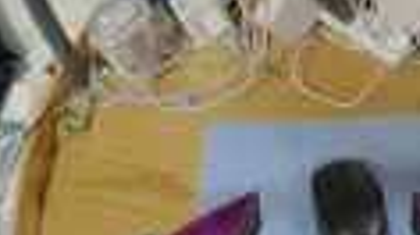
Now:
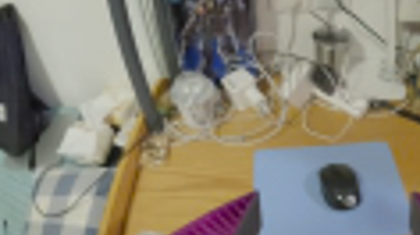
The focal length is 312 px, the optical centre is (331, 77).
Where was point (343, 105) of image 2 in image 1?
[369, 41]
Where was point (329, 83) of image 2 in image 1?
[345, 3]
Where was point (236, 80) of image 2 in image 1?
out of view
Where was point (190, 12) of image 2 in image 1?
out of view
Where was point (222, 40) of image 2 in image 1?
out of view
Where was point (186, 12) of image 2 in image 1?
out of view
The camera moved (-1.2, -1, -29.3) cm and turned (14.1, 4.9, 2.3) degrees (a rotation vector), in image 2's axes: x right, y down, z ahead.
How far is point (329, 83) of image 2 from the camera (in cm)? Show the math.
Same point in image 1: (345, 3)
Lens distortion: small
With the camera's turn undone = (345, 3) rotated by (-14.1, -4.9, -2.3) degrees = (317, 81)
Shift in x = 317 - 329 = -12 px
Pixels from centre = 317 - 331 = -14 px
Depth = (focal length · move right - pixels from centre · move ahead) / shift = (312 · (-1.2) - (-14) · (-29.3)) / (-12) = (-374.4 - 410.2) / (-12) = -784.6 / (-12) = 65.4 cm
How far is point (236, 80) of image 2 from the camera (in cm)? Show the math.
Same point in image 1: out of view, so can't triangulate
Depth ≈ 65.8 cm
